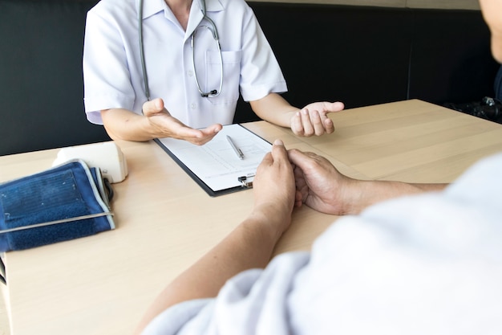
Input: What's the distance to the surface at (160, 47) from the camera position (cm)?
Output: 167.3
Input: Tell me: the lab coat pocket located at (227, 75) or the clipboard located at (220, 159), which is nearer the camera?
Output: clipboard
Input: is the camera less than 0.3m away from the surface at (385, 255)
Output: no
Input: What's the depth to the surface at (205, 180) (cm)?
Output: 125.5
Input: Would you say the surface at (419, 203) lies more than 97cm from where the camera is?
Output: no
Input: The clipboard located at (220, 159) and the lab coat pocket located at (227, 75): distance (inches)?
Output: 19.7
